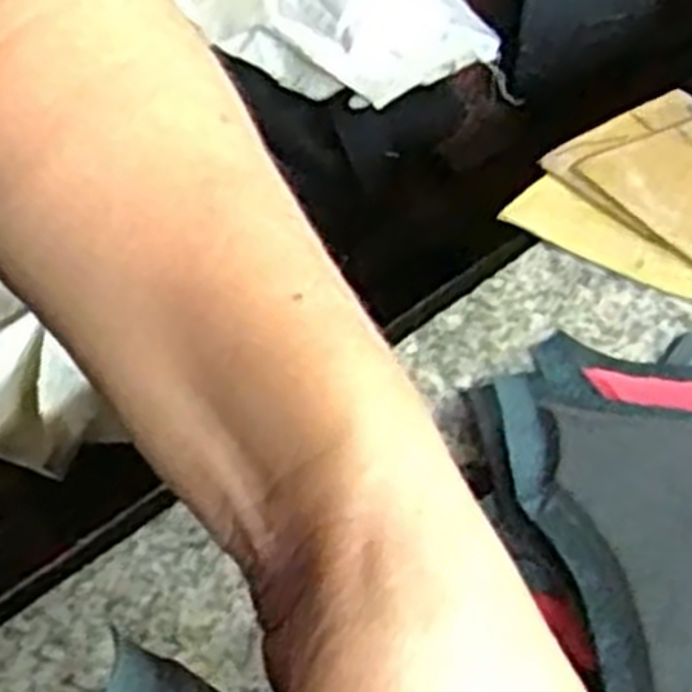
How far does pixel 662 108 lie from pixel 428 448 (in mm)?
278

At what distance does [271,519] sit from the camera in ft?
0.79

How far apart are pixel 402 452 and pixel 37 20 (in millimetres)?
140

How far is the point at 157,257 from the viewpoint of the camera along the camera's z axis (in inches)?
10.44

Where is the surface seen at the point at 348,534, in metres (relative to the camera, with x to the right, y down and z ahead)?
(0.001, 0.034, 0.221)

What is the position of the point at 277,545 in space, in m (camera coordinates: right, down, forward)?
(-0.013, 0.039, 0.239)

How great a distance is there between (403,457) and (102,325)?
0.09 m

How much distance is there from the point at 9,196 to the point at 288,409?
0.09 meters

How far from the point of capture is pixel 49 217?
277 millimetres

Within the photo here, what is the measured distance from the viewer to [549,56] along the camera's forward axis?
74.8 centimetres

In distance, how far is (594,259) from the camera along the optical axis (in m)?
0.44

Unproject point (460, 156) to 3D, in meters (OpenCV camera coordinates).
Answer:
(0.079, -0.130, 0.799)

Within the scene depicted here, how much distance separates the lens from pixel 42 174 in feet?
0.91

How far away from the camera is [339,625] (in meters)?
0.21

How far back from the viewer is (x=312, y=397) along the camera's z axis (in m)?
0.24

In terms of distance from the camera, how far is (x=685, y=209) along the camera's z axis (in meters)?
0.45
